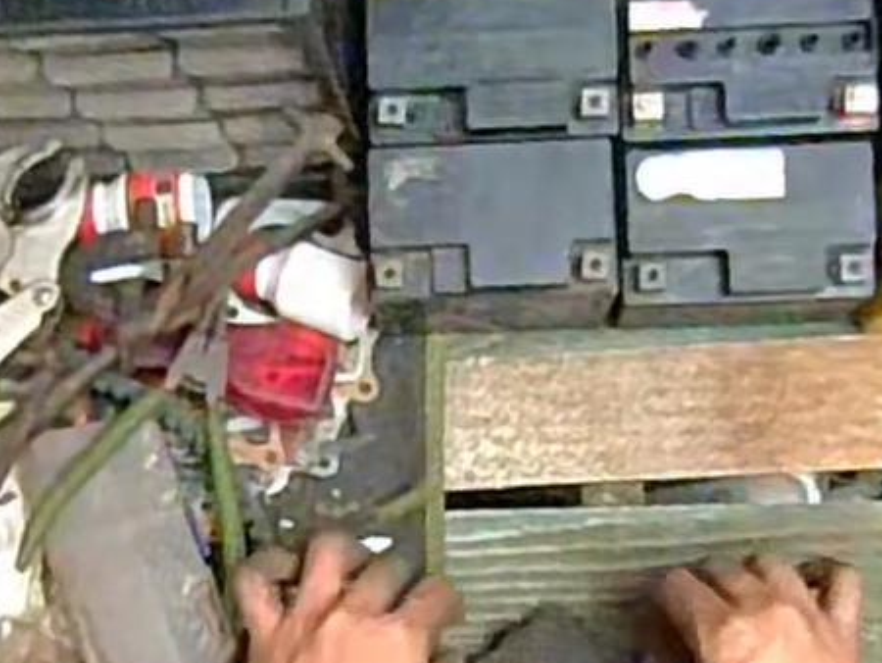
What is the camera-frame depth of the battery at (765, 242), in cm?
63.0
